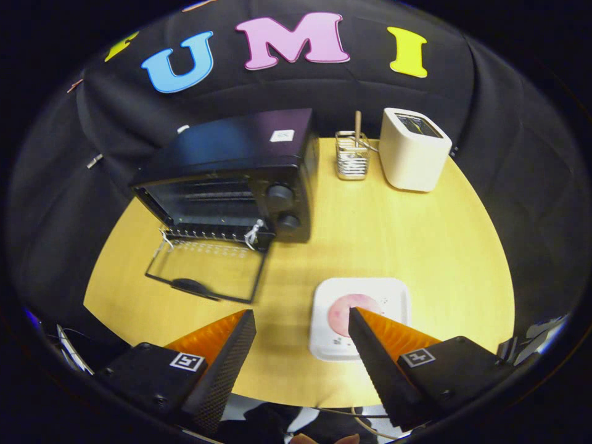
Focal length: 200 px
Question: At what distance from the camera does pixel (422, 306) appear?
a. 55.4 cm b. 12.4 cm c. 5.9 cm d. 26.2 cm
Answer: d

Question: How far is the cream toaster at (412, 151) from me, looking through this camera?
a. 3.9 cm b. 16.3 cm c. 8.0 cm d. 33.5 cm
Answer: d

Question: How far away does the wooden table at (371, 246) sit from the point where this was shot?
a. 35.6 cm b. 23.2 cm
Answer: a

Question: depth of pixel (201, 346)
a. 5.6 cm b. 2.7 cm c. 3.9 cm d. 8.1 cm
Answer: d

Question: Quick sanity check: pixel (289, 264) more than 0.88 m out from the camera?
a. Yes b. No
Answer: b

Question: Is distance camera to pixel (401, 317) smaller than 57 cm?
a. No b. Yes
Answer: b

